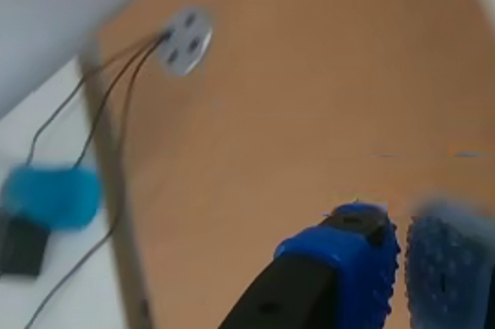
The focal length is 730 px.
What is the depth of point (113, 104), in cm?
77.9
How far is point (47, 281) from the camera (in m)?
0.762
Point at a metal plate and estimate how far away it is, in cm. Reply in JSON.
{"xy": [191, 30], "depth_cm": 73.0}
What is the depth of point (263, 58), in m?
0.672
